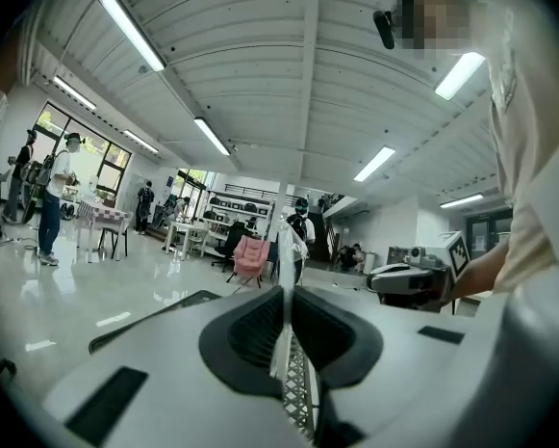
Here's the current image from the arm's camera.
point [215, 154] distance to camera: 3.7 m
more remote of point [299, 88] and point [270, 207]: Point [270, 207]
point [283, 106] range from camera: 1.8 m
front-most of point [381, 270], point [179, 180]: Point [381, 270]
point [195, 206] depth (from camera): 4.6 m
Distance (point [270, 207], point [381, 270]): 3.7 m
